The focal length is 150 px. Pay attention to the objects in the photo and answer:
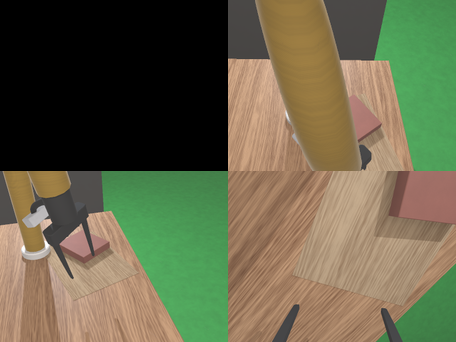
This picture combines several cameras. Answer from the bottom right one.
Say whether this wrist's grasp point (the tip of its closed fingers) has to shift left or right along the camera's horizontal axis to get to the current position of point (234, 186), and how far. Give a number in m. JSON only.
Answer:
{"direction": "left", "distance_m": 0.109}

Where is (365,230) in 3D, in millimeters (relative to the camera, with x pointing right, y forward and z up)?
(31, 197, 35)

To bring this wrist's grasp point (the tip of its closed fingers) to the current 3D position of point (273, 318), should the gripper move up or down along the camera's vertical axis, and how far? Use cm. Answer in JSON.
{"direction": "down", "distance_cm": 4.2}

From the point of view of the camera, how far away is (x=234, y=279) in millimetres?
182

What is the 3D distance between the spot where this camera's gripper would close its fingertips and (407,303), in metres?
0.182

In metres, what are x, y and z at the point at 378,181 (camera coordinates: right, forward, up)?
(0.044, 0.179, 0.092)

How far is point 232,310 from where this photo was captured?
7.68 inches

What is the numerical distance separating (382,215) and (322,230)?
8.2 cm

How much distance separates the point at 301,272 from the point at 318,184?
0.365 feet

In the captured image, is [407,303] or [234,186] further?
[407,303]

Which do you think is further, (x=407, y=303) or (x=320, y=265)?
(x=407, y=303)

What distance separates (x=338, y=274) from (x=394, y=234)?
0.325 feet

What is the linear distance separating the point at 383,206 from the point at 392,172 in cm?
4.0

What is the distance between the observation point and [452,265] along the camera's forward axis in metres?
0.259

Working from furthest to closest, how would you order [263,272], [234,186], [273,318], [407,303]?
[407,303]
[273,318]
[263,272]
[234,186]

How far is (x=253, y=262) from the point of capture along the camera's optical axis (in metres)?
0.180

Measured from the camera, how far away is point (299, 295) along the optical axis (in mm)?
211

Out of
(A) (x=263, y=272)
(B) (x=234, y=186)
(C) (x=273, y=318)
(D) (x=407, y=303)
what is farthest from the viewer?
(D) (x=407, y=303)

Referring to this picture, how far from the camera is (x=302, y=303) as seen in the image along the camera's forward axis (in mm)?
216

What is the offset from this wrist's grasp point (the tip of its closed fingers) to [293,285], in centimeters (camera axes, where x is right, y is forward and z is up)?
(-6.6, 6.4, 0.9)

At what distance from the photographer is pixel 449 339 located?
165.7 cm

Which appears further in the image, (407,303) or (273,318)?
(407,303)

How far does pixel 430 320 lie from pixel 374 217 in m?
1.662

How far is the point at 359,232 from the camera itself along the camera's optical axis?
0.197 metres

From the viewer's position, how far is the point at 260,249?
6.95 inches

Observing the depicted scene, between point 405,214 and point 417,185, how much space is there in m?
0.033

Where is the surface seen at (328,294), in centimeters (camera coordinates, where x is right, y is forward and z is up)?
(-2.0, 22.2, -5.8)
